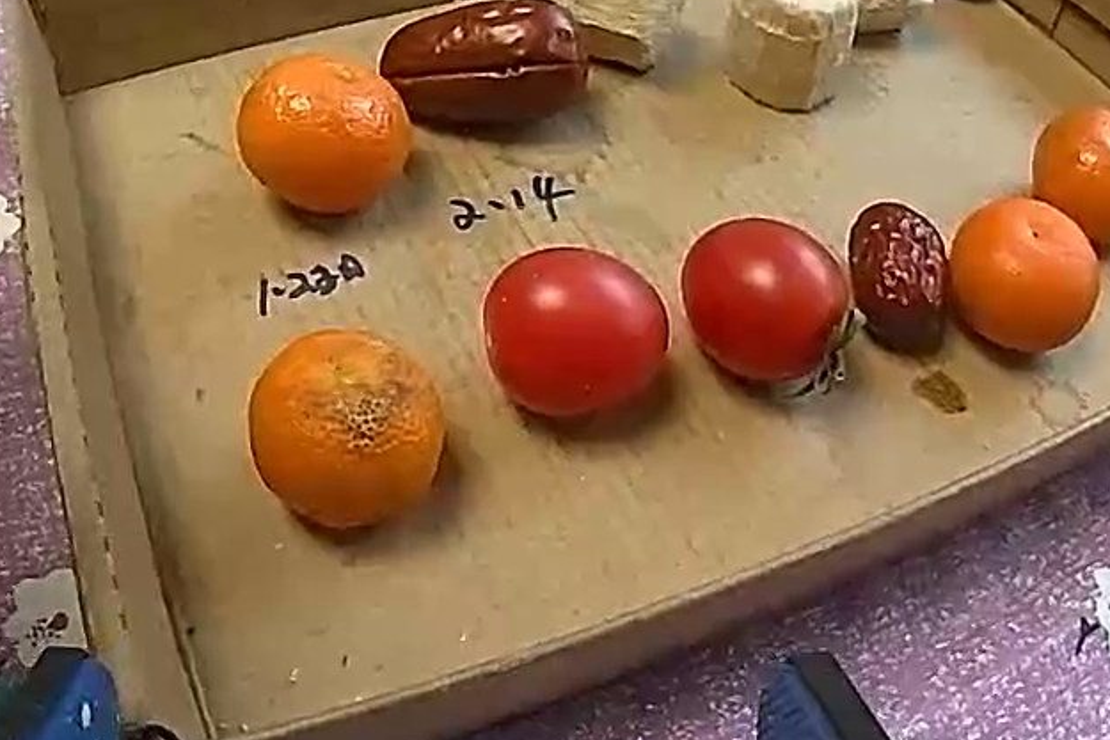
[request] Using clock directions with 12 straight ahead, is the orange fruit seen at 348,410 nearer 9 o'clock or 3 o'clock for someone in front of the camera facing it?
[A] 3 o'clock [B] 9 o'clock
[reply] A
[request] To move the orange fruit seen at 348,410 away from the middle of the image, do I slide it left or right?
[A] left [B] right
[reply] A
